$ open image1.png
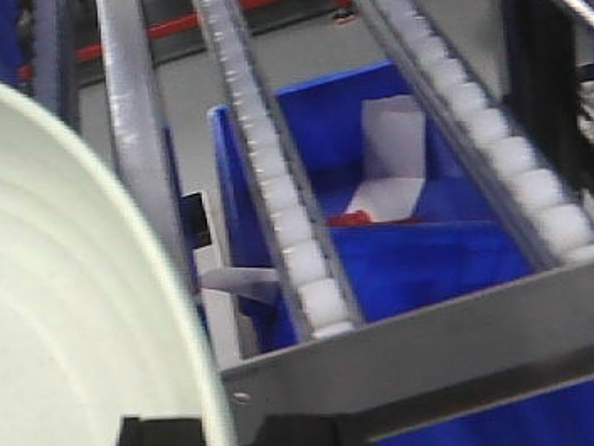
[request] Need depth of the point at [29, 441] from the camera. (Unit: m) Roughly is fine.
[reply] 0.17m.
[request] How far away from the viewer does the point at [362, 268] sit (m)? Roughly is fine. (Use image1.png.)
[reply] 0.95m.
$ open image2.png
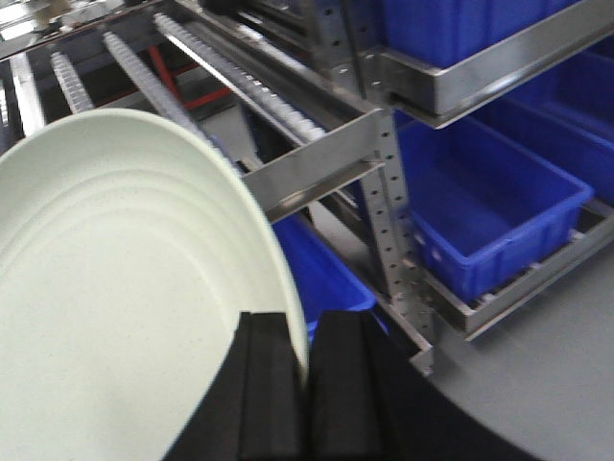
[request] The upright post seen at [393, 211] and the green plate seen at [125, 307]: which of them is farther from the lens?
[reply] The upright post.
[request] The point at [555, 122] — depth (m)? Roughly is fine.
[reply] 1.30m.
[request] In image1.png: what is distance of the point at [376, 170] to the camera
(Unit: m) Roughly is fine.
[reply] 1.38m.
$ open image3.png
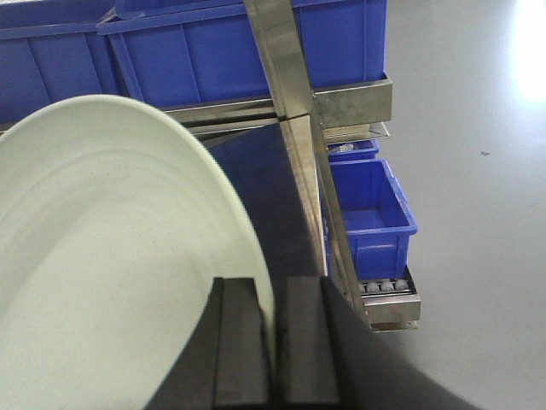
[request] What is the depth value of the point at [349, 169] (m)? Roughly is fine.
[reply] 1.31m.
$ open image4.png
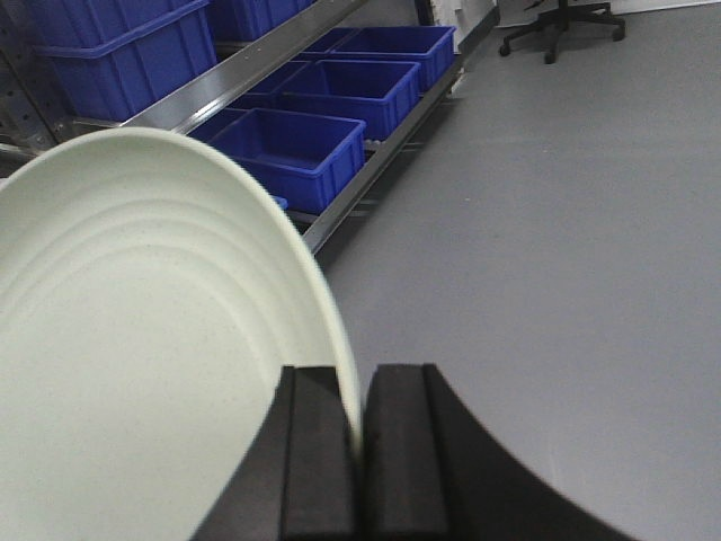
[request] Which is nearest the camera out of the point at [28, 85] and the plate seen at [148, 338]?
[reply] The plate seen at [148, 338].
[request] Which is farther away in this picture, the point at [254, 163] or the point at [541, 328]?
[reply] The point at [254, 163].
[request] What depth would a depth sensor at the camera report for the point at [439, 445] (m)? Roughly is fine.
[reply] 0.09m.
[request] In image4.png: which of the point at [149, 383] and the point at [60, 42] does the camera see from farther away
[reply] The point at [60, 42].
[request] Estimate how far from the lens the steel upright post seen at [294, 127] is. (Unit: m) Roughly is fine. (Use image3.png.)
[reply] 0.64m.
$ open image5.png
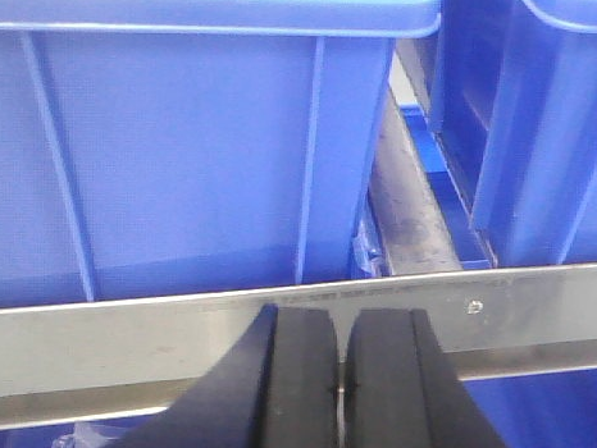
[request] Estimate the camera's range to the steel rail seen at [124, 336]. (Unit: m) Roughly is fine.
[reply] 0.32m.
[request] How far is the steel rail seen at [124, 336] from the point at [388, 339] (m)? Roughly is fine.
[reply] 0.24m.
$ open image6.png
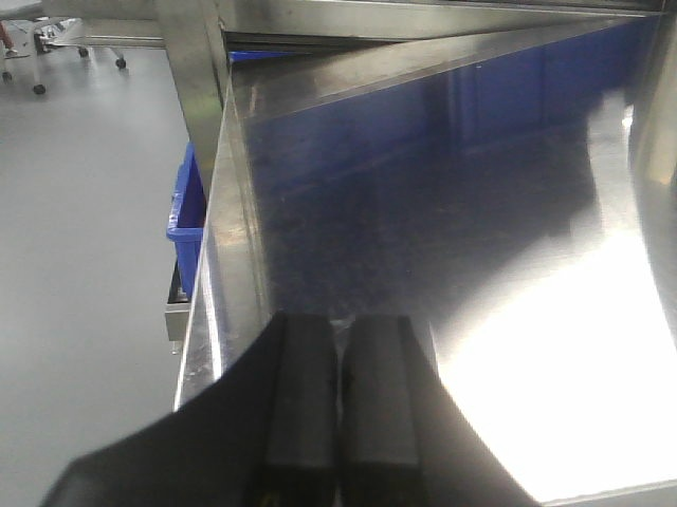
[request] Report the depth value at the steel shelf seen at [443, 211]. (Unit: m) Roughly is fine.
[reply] 0.34m.
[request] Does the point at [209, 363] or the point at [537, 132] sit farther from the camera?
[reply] The point at [537, 132].
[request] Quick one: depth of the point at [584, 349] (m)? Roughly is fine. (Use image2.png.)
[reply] 1.17m.
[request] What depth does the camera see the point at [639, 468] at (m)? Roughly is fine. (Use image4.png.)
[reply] 1.06m.
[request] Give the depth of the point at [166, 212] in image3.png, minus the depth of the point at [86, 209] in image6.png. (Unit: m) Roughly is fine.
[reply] -1.58m.
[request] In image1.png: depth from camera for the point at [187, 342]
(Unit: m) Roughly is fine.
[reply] 0.12m.
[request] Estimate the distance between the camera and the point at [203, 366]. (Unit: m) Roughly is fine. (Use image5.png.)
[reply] 0.34m.
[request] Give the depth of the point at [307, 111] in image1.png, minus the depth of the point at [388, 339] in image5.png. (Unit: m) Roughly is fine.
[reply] 1.29m.
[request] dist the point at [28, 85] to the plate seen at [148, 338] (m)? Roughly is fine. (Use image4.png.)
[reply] 1.19m.
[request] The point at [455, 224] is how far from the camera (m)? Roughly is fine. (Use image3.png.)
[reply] 1.43m.
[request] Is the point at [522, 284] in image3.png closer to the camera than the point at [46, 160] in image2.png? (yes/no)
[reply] No.
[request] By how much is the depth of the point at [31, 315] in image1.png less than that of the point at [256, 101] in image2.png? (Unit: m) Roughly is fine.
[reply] 0.70m.
